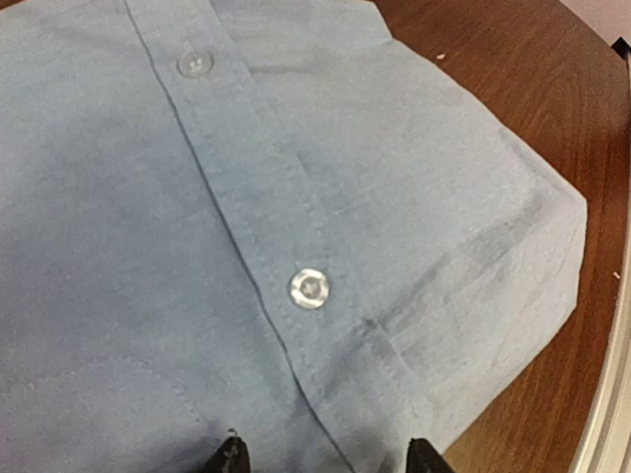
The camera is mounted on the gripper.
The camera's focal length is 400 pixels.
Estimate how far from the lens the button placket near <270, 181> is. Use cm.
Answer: ~12.7 centimetres
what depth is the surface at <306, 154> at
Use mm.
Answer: ~136 millimetres
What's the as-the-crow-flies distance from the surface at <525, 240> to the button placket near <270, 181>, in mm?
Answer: ~102 millimetres
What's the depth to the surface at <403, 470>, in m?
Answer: ~0.103 metres
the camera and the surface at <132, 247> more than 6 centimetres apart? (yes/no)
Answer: yes
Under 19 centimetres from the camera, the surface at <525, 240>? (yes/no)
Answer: yes
